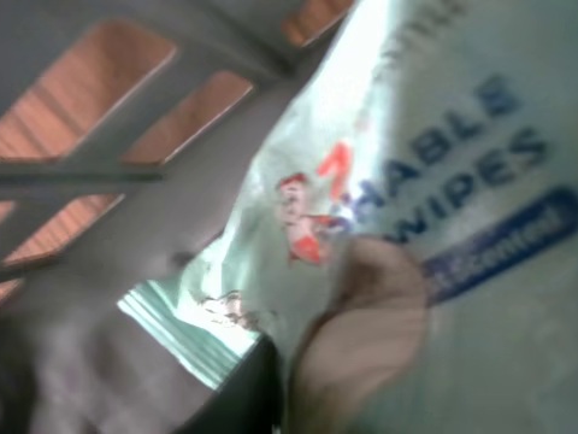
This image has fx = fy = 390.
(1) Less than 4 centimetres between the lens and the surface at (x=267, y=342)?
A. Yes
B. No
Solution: B. No
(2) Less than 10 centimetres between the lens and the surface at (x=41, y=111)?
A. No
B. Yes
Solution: A. No
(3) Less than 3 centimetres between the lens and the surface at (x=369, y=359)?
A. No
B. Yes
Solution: A. No
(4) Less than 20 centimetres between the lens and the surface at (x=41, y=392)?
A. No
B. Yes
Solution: B. Yes
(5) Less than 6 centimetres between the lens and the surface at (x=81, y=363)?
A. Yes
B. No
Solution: B. No
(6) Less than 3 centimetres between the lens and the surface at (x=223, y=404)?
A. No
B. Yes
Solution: A. No
